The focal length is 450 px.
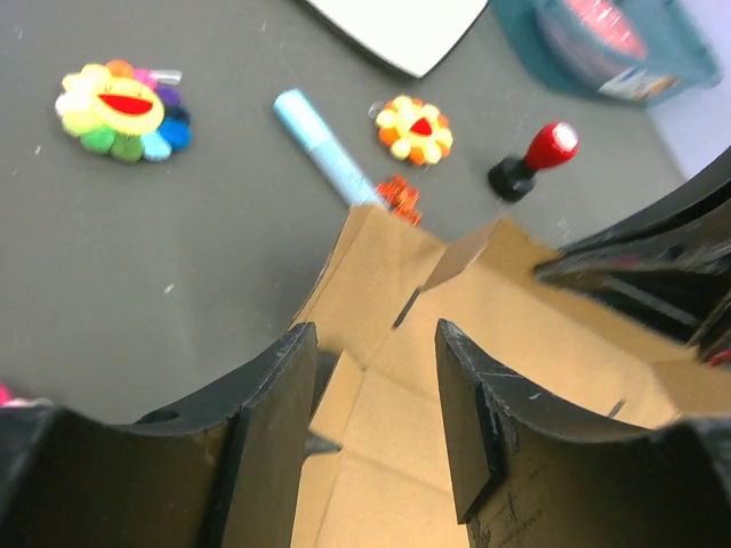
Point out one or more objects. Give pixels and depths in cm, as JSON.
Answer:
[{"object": "cardboard", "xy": [491, 331], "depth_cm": 27.7}]

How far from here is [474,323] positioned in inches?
10.78

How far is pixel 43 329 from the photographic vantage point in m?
0.215

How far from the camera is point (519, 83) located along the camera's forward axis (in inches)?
20.52

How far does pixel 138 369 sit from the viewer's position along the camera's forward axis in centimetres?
22.7

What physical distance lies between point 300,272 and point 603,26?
24.03 inches

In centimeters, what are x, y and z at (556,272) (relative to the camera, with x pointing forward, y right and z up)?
(23.2, 9.7, 0.1)

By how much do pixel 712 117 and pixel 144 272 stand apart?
2.514 feet

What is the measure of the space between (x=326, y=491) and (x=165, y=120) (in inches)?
9.46

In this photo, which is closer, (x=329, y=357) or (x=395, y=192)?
(x=329, y=357)

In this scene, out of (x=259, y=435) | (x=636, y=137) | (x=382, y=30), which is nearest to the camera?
(x=259, y=435)

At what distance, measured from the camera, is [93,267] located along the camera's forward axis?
23.6cm

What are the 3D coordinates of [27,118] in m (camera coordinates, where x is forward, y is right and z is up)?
(0.252, -0.196, 0.089)

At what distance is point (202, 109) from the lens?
30.8cm

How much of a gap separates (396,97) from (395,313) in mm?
236

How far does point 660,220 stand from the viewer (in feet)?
0.624

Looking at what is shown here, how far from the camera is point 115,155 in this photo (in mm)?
255

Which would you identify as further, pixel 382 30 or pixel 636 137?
pixel 636 137
